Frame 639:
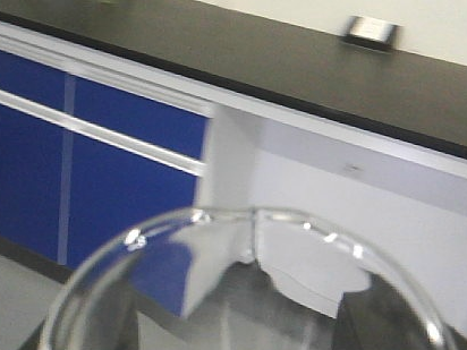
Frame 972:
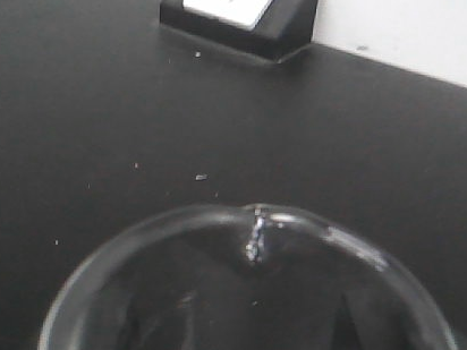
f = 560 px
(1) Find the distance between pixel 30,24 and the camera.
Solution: It's 0.61 m away.
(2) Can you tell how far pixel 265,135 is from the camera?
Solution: About 0.47 m from the camera.
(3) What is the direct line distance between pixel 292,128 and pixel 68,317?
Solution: Estimated: 0.41 m.
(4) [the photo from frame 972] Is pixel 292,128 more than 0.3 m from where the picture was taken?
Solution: yep
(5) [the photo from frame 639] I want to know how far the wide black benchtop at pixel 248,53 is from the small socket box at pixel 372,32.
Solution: Just about 0.48 m.
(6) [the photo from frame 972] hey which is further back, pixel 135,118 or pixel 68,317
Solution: Pixel 135,118 is more distant.
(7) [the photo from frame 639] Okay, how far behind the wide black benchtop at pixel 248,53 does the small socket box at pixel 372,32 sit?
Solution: That's about 0.28 m.
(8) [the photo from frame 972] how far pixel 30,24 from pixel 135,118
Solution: About 0.23 m, straight-line.
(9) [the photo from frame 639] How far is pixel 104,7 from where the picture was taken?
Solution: Roughly 1.60 m from the viewpoint.
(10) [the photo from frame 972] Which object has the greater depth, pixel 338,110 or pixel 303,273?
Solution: I think pixel 338,110.
